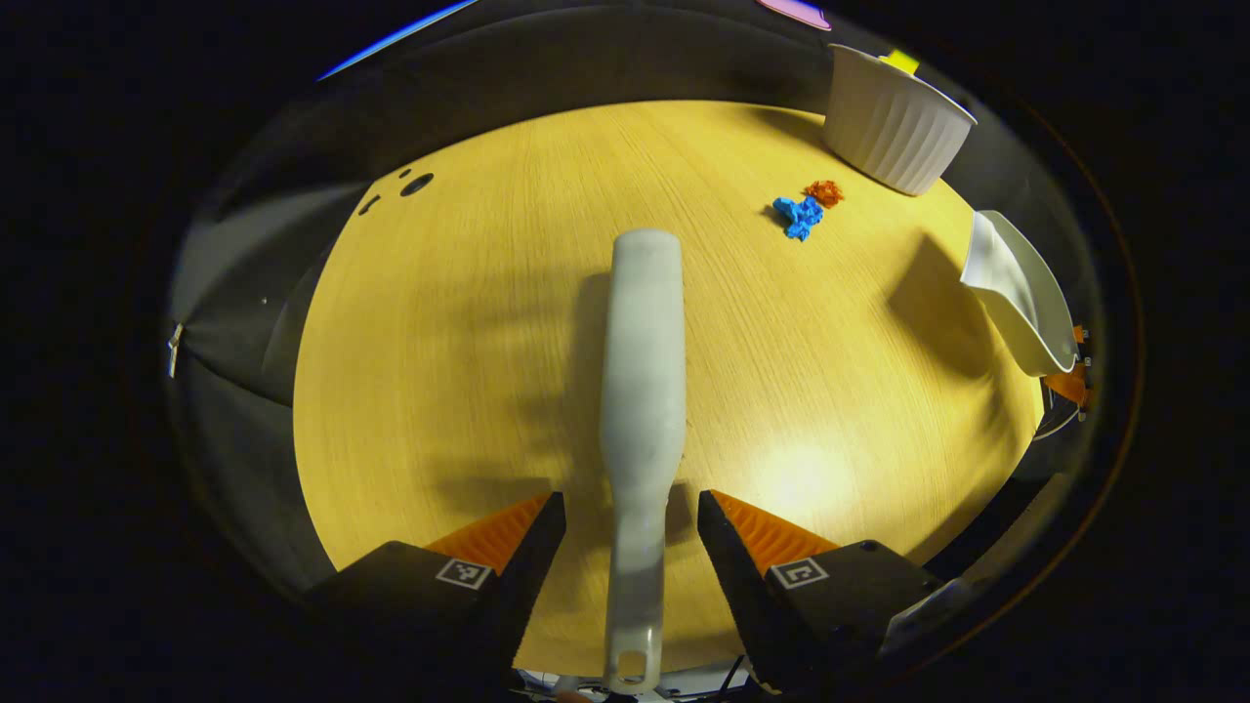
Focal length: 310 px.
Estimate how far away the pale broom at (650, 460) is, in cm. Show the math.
Physical size: about 2.9 cm
Edges: (603, 460), (680, 460)
Apparent size = 680 - 603 = 77 px
Depth = focal length * physical size / apparent size = 310 * 2.9 / 77 = 11.7 cm
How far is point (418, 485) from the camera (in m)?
0.167
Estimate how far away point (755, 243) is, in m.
0.202
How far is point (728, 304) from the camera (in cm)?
19.2
